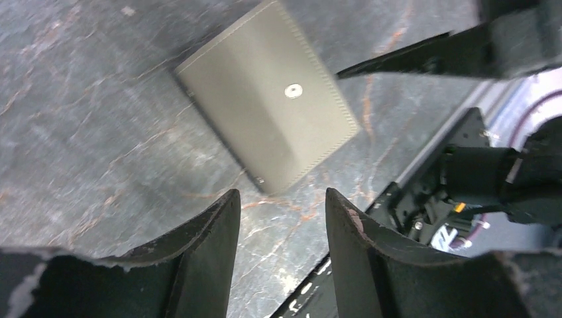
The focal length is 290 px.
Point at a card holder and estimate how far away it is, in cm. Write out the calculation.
Position in the image: (256, 77)
Edge pixels: (222, 32), (319, 162)
Apparent span = sqrt((319 - 222)^2 + (162 - 32)^2) = 162 px
Actual span: about 10.4 cm
Depth = focal length * actual span / apparent span = 290 * 10.4 / 162 = 18.6 cm
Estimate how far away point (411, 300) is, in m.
0.053
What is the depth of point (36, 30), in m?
0.142
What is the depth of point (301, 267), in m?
0.233
